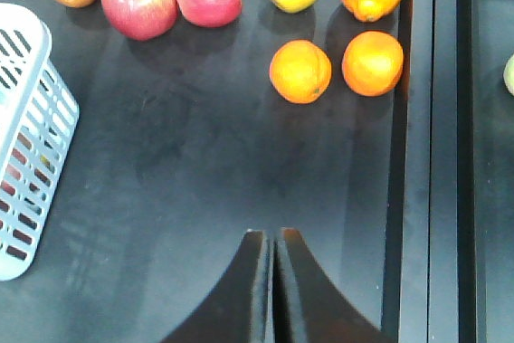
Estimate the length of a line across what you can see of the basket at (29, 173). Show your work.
Real size ≈ 26.0 cm
Endpoints: (29, 11), (29, 265)
Size in pixels = 265 - 11 = 254 px
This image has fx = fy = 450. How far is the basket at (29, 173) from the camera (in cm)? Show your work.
Distance = focal length * real size / size in pixels = 450 * 26.0 / 254 = 46.1 cm
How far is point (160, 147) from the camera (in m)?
0.548
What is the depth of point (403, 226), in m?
0.430
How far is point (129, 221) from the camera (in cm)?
50.8
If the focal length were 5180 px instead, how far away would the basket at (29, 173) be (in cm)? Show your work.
Distance = focal length * real size / size in pixels = 5180 * 26.0 / 254 = 530.2 cm
